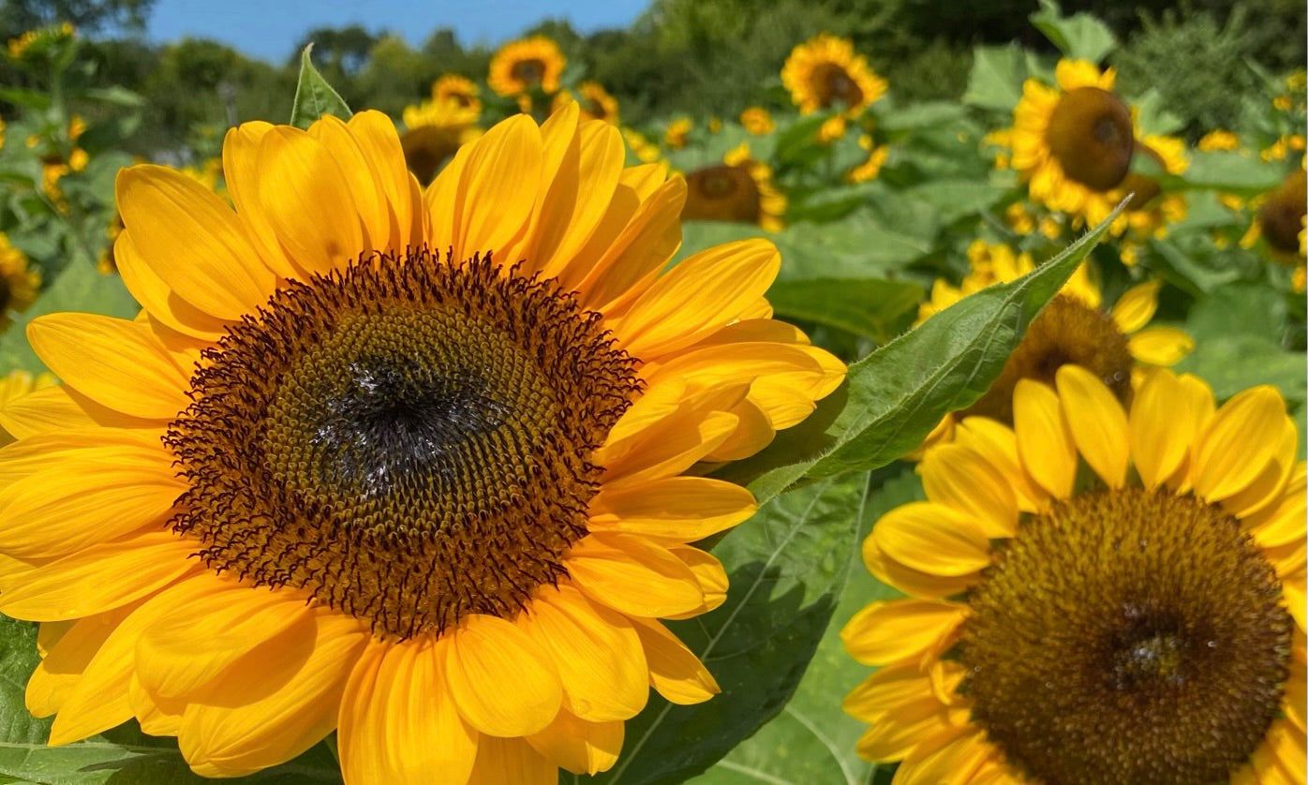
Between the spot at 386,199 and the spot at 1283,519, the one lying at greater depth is the spot at 1283,519.
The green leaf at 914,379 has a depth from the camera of 33.1 centimeters.
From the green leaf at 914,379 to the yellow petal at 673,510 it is 6.4 centimeters.
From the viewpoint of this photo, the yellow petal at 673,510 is 31.8 centimeters away.
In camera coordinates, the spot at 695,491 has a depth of 31.5 centimeters.
